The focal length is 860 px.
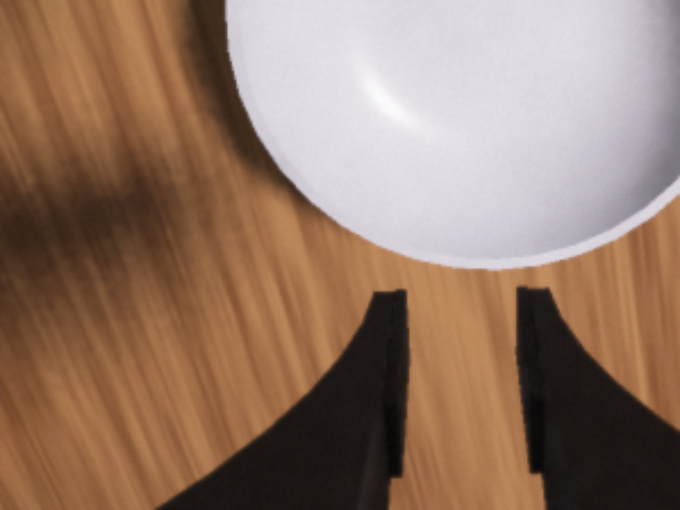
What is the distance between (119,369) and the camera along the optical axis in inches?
11.30

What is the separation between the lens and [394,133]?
0.223 m

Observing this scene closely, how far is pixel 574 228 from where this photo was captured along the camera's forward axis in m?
0.210

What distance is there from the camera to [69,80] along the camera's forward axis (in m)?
0.238

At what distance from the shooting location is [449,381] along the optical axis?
0.273 meters

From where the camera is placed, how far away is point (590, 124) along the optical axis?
0.214 metres

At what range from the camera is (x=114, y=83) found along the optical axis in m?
0.237

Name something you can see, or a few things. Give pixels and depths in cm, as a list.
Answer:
- bowl [492, 7]: 20.7 cm

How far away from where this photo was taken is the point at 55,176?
0.834 feet
